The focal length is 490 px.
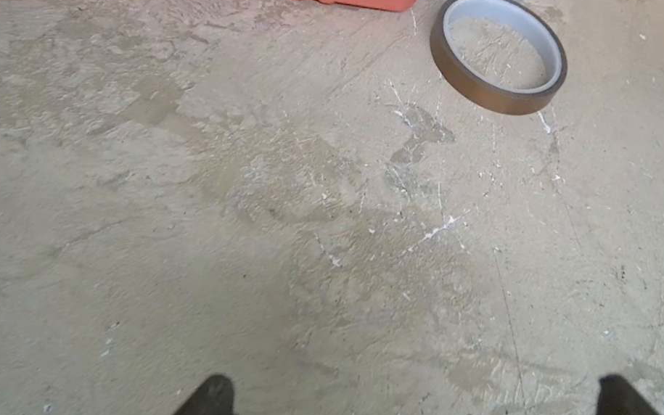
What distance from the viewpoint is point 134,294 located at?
214mm

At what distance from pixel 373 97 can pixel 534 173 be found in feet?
0.34

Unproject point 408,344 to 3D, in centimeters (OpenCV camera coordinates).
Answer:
(3.4, 5.3, 21.7)

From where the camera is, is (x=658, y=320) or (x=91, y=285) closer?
(x=91, y=285)

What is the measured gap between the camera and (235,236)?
22.9cm

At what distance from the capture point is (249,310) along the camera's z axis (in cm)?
21.6

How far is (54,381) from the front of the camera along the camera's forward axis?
198 mm

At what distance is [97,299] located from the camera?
21.2 cm

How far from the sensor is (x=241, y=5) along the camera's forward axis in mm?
294

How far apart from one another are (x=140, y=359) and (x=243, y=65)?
14.4cm

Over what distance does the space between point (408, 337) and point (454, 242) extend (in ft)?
0.16

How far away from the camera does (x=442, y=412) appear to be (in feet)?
0.68

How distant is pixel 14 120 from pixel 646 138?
35.2cm

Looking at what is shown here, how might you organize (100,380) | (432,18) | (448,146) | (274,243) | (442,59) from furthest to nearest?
(432,18)
(442,59)
(448,146)
(274,243)
(100,380)

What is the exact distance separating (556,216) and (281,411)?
16.4cm

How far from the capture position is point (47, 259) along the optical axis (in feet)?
0.71

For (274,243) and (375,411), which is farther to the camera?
(274,243)

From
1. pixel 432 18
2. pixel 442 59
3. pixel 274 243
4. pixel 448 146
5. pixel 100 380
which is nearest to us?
pixel 100 380

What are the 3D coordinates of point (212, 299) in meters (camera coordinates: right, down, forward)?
(-0.046, 0.033, 0.216)

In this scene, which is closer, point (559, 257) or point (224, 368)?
point (224, 368)

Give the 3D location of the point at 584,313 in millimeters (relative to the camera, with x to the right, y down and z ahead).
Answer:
(125, 49, 233)

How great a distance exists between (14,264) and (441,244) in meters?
0.17

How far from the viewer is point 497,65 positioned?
0.30 m
